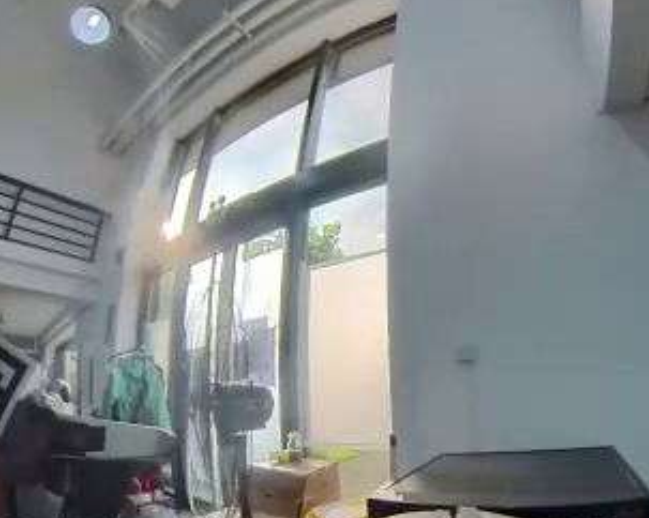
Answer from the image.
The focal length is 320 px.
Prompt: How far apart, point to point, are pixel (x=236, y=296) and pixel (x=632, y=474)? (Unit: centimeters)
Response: My estimate is 285.6 centimeters.

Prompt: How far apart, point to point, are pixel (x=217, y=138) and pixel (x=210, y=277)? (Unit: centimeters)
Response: My estimate is 195.9 centimeters.

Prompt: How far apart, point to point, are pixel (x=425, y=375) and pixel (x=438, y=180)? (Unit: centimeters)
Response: My estimate is 99.1 centimeters.

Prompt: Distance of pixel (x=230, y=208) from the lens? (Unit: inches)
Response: 128.2 inches.

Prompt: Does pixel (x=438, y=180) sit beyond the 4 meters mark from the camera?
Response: Nope

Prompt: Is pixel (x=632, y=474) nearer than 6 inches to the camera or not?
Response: Nope

